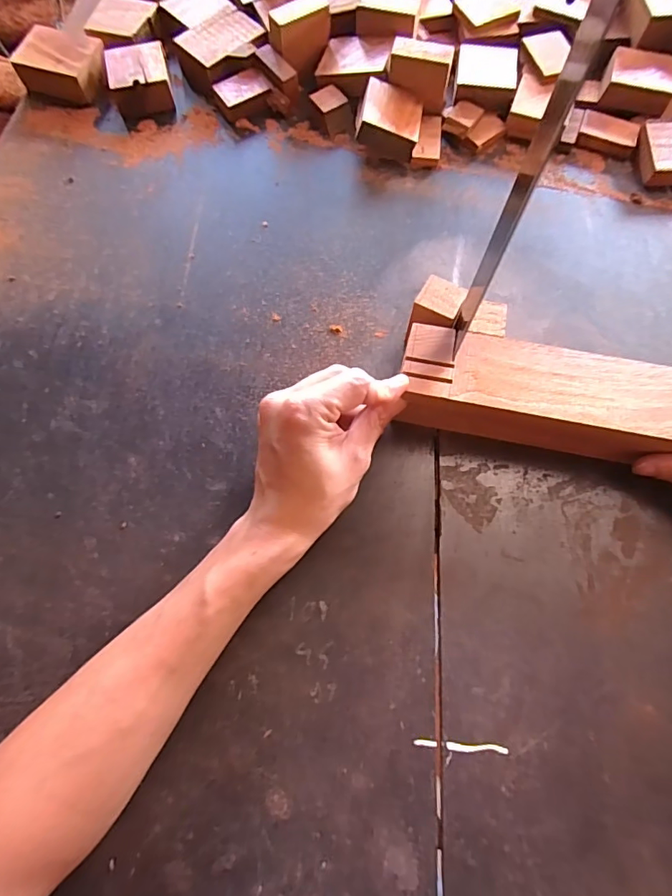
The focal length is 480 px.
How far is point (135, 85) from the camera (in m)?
0.461
